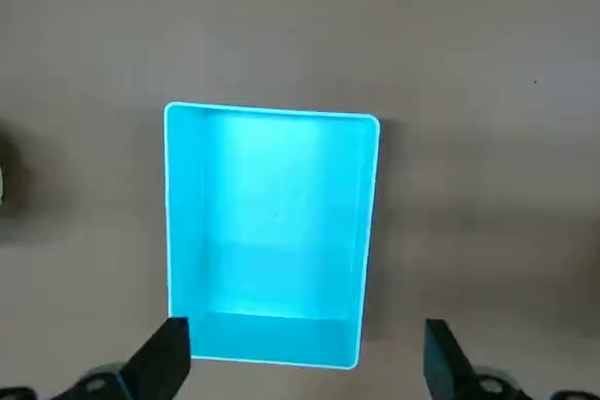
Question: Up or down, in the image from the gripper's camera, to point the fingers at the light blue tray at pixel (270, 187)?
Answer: Up

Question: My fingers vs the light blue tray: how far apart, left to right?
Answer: Left by 0.083 m

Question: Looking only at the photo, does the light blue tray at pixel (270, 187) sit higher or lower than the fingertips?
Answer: Higher

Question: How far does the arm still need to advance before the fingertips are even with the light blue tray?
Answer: 0.408 m

